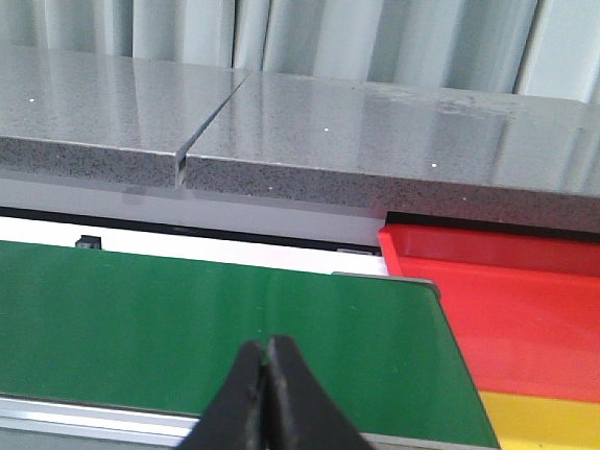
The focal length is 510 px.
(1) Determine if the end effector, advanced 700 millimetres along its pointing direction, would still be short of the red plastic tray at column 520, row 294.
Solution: Nope
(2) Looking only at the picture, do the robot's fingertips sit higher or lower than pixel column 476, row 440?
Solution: Higher
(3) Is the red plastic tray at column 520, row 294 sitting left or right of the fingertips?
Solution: Right
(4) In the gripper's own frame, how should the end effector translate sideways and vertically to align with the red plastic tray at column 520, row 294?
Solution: Right 245 millimetres, then down 152 millimetres
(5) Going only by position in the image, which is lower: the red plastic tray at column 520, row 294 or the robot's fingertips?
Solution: The robot's fingertips
